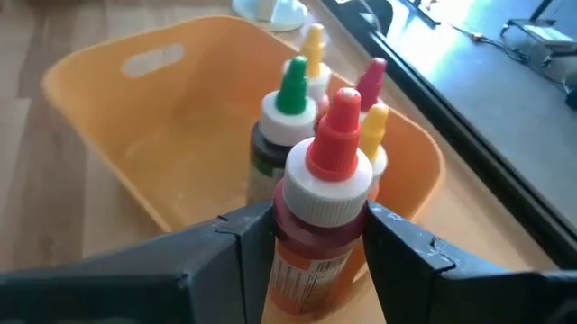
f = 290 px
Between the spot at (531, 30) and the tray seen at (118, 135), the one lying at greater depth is the spot at (531, 30).
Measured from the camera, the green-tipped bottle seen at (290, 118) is 0.13 meters away.
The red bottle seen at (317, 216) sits 0.09 meters from the camera.
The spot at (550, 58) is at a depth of 2.35 meters.
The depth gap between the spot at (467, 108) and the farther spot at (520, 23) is 0.67 meters.
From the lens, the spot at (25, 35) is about 0.29 meters away.
